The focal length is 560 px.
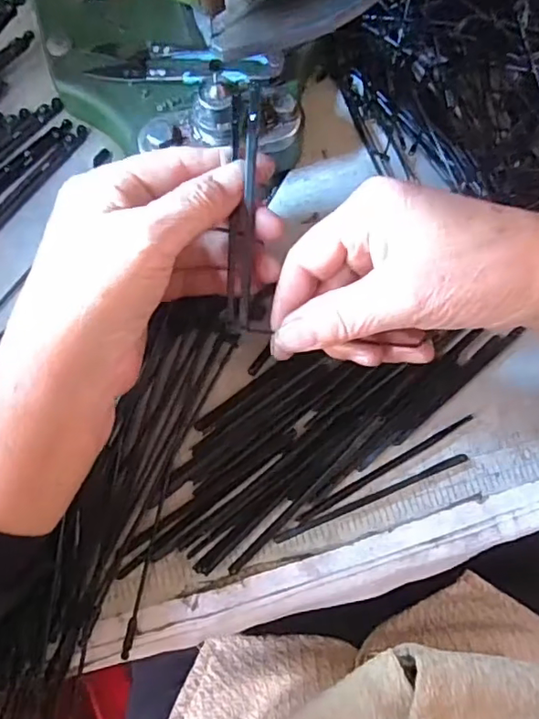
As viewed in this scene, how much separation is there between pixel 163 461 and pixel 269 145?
16.2 cm

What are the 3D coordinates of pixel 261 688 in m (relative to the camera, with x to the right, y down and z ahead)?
(-0.005, 0.191, 0.324)

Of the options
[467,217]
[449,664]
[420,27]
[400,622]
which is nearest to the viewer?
[467,217]

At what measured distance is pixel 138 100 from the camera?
0.943 feet

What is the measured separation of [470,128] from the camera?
1.005ft

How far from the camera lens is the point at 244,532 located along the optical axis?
0.26 metres

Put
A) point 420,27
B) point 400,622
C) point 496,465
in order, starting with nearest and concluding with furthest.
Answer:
1. point 496,465
2. point 420,27
3. point 400,622

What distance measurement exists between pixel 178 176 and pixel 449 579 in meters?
0.31

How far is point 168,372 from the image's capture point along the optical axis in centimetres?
27.3

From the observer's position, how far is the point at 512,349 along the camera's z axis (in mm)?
281

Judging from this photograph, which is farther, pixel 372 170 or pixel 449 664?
pixel 372 170

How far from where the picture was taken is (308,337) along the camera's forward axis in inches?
8.95

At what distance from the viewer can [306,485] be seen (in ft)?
0.86

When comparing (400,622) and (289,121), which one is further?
(400,622)

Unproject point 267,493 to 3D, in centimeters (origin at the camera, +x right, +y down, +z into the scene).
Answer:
(-0.1, 6.3, 26.2)

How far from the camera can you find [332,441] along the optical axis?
0.878 ft

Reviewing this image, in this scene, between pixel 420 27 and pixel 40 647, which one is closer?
pixel 40 647

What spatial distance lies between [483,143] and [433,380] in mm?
135

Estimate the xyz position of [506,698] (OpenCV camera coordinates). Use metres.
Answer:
(0.097, 0.139, 0.228)

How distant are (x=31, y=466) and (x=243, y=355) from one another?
11.7 cm

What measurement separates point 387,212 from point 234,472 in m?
0.14

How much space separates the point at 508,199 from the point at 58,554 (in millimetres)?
281

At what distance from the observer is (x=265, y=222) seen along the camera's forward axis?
23.3 centimetres
